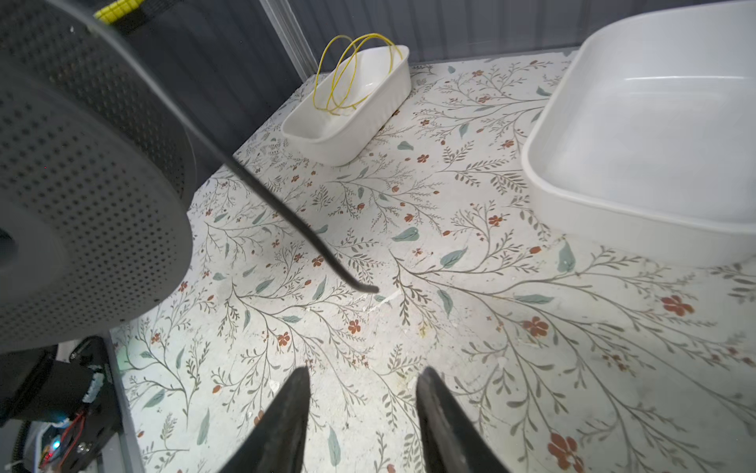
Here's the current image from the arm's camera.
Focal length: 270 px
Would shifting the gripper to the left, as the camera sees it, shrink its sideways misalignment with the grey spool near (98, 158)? yes
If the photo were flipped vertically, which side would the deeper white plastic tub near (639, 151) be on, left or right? right
